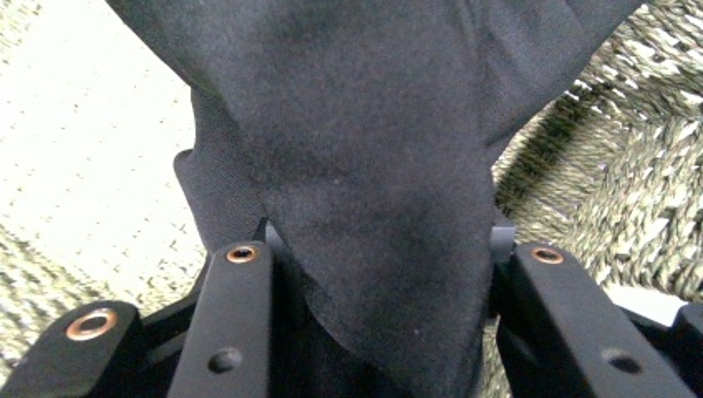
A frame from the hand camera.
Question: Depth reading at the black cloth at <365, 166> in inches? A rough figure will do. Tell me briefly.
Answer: Roughly 3 inches.

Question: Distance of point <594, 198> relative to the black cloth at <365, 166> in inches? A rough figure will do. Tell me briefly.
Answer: I'd say 6 inches.

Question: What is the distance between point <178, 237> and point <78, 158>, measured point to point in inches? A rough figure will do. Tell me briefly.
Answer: Just about 3 inches.

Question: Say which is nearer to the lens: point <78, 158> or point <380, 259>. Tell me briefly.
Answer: Going with point <380, 259>.

